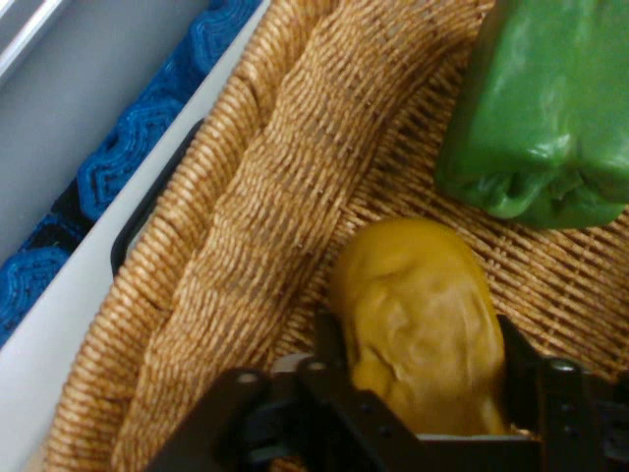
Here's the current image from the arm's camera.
### camera distance: the green bell pepper at <550, 107> less than the small yellow-brown potato at <420, 320>? Yes or no?
no

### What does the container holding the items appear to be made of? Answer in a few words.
Woven wicker or straw-like material

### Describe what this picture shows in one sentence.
A dark gripper is around a wrinkled yellow-brown object in a woven basket, with a shiny green pepper-like object nearby.

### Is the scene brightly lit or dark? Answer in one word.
Bright

